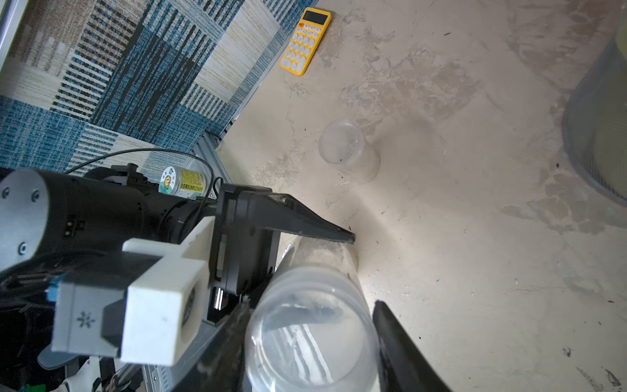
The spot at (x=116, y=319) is 35.8 cm above the table.
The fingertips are 30.9 cm off the table.
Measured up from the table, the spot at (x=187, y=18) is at 17.7 cm.
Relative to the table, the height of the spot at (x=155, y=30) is 21.4 cm.
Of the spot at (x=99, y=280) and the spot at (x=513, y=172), the spot at (x=513, y=172) is lower.
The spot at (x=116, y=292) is 35.9 cm above the table.
